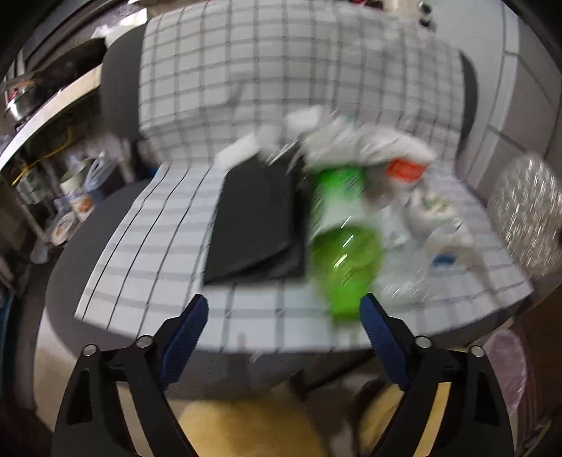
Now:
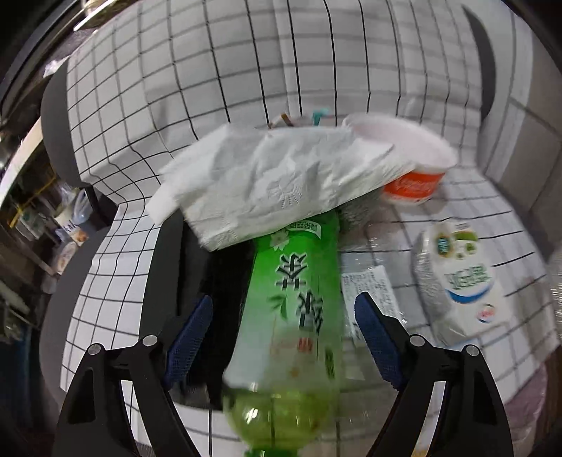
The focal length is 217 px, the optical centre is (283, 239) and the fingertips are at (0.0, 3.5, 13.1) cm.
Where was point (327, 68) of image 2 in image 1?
[355, 88]
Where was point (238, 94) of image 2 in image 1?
[296, 92]
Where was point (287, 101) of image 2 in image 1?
[325, 105]
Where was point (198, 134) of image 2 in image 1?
[261, 115]
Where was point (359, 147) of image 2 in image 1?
[378, 137]
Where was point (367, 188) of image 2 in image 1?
[383, 158]
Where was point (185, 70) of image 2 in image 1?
[263, 66]
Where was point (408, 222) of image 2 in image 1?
[401, 195]
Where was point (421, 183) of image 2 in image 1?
[411, 169]
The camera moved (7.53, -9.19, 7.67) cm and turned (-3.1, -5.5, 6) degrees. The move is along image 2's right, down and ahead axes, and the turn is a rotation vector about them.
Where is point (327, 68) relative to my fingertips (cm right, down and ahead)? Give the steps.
In image 1: (355, 88)
Lens distortion: too large to triangulate
Depth by eye ≈ 20.0 cm
Right of the camera ≈ 5.4 cm
Down from the camera ≈ -20.9 cm
From the fingertips = (right, down, depth) - fingertips = (5.4, -20.9, 20.0) - (0.0, 3.5, 13.1) = (5.4, -24.4, 6.9) cm
Between the fingers? no
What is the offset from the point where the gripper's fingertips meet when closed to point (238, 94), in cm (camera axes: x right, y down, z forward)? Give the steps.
In image 1: (296, 92)
Lens distortion: too large to triangulate
Depth by eye ≈ 21.1 cm
Right of the camera ≈ -5.3 cm
Down from the camera ≈ -17.2 cm
From the fingertips = (right, down, depth) - fingertips = (-5.3, -17.2, 21.1) - (0.0, 3.5, 13.1) = (-5.3, -20.7, 8.0) cm
Between the fingers? no
